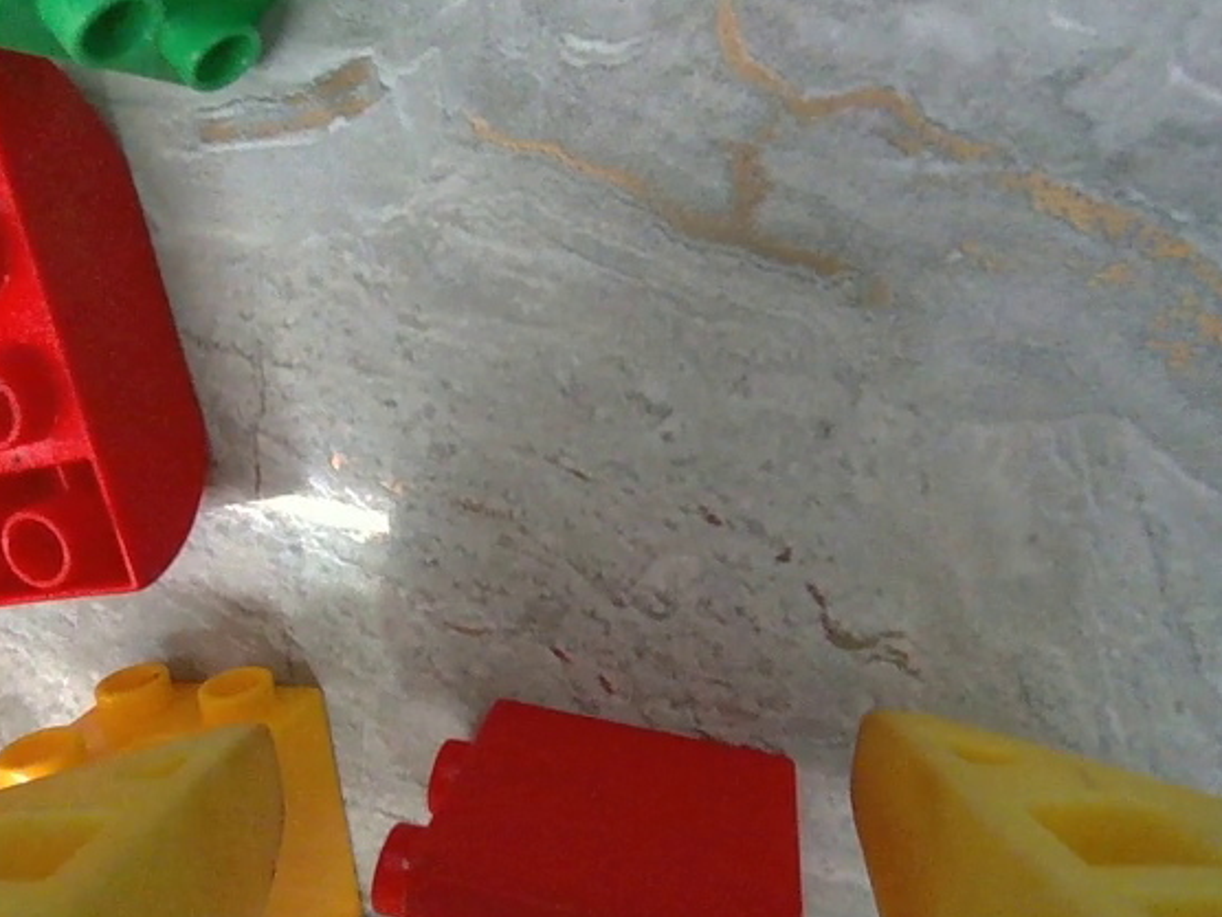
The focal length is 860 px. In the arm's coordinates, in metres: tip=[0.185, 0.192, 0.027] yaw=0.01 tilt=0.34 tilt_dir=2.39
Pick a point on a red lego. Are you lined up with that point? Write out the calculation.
Red lego: at (583, 838)
Going straight down, the gripper lands at: (582, 726)
Error right in the picture ≈ 0.003 m
Error up in the picture ≈ -0.005 m
Picture right, in the arm's axes = (cos(yaw), sin(yaw)) = (cos(0.01), sin(0.01)) = (1.000, 0.010)
Picture up, in the arm's axes = (-sin(yaw), cos(yaw)) = (-0.010, 1.000)
Move = error right · picture right + error up · picture up = 0.003 · (1.000, 0.010) + (-0.005) · (-0.010, 1.000) = (0.003, -0.005) m
New position = tip + move = (0.185, 0.192) + (0.003, -0.005) = (0.188, 0.187) m
Distance to move = √(0.003² + (-0.005)²) = 0.006 m
Lined up (within 0.02 m)? 0.006 < 0.02, so yes
